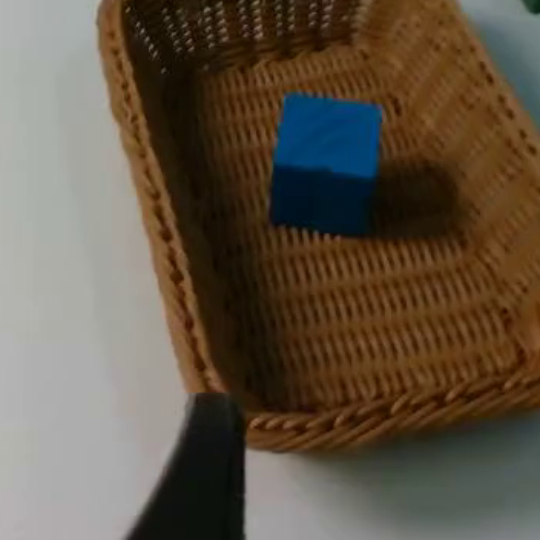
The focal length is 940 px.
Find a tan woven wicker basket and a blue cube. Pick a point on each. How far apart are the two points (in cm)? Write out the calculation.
Tan woven wicker basket: pixel (487, 301), depth ≈ 47.0 cm
Blue cube: pixel (327, 152), depth ≈ 46.3 cm
Gap across the image ≈ 10.9 cm
Depth gap = 47.0 − 46.3 = 0.7 cm
Straight-line distance = √(gap across the image² + depth gap²) = √(10.9² + 0.7²) = 10.9 cm
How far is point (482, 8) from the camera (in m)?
0.621
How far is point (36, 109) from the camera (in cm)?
57.3
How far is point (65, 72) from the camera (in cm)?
59.3
